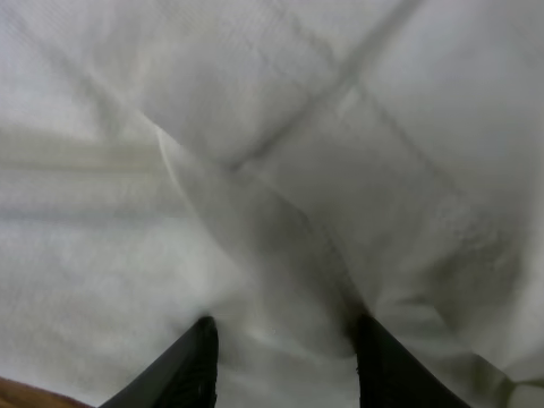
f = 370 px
The distance from the camera to the spot at (444, 204) is 82 mm.
The distance from the camera to the spot at (205, 246) is 86 mm.
The distance from the camera to the spot at (175, 377) is 65 mm.
The distance from the camera to the spot at (126, 47) is 67 mm.
